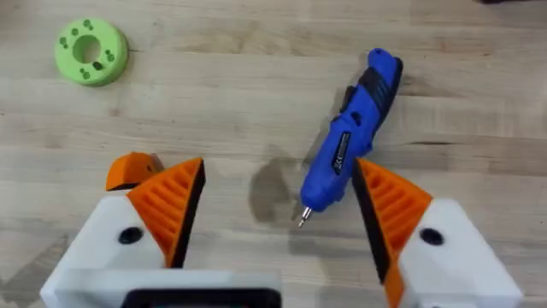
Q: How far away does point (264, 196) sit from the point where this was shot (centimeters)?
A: 39.6 cm.
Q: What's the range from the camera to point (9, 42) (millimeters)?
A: 425 mm.
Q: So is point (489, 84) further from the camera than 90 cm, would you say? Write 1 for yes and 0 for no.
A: 0
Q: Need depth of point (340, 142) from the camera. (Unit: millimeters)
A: 354 mm.
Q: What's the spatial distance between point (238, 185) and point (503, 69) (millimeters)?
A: 363 mm.
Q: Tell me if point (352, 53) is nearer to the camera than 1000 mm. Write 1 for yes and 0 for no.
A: 1
